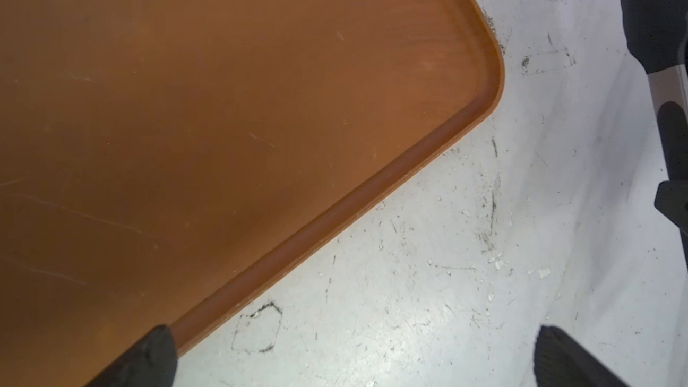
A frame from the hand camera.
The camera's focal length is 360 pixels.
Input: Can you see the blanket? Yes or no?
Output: No
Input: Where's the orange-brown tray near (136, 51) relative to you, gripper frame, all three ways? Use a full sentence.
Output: The gripper-frame move from the fingertips to the orange-brown tray near (136, 51) is 9.8cm to the left, 5.0cm up and 10.1cm forward.
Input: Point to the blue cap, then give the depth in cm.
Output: No blue cap in view, so I can't say.
